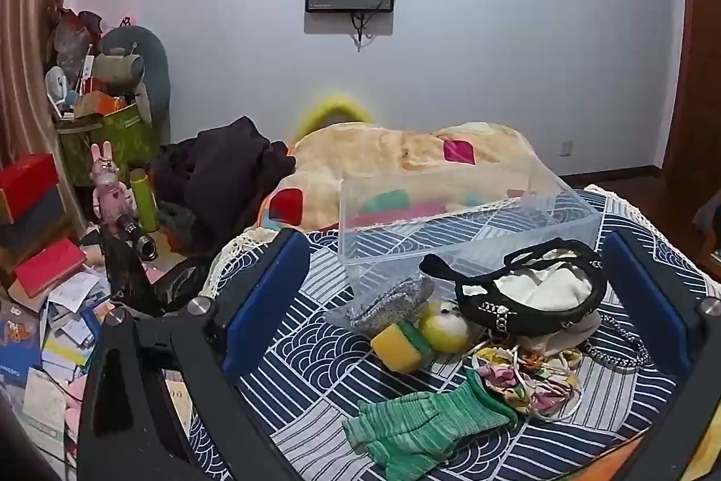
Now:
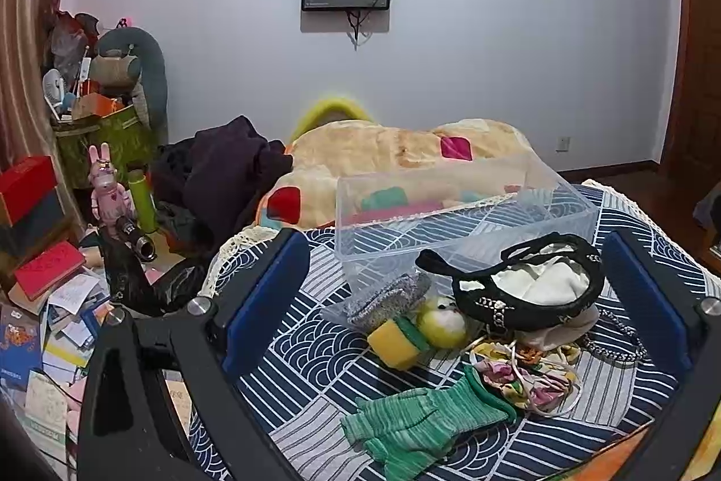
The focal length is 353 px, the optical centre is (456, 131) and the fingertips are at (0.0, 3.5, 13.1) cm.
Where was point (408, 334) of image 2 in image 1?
[411, 338]
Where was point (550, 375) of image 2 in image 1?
[552, 380]
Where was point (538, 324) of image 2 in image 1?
[540, 330]
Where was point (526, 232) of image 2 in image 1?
[529, 237]
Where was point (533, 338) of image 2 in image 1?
[535, 343]
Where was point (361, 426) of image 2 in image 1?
[363, 429]
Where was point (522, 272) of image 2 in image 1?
[525, 277]
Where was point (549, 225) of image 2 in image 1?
[552, 231]
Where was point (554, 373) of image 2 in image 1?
[556, 378]
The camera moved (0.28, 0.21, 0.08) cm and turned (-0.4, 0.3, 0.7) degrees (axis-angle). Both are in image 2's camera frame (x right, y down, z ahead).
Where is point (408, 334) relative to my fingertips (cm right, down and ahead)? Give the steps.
In image 1: (411, 338)
Lens distortion: too large to triangulate
Depth ≈ 22.1 cm
Right of the camera ≈ -3.5 cm
Down from the camera ≈ 14.5 cm
From the fingertips = (right, down, depth) - fingertips = (-3.5, 14.5, 22.1) - (0.0, 3.5, 13.1) = (-3.5, 11.0, 9.0) cm
Between the fingers? no
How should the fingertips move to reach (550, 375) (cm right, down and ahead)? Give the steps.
In image 1: (552, 380)
Lens distortion: too large to triangulate
Depth ≈ 20.8 cm
Right of the camera ≈ 7.0 cm
Down from the camera ≈ 18.1 cm
From the fingertips = (right, down, depth) - fingertips = (7.0, 18.1, 20.8) - (0.0, 3.5, 13.1) = (7.0, 14.6, 7.7) cm
Between the fingers? no
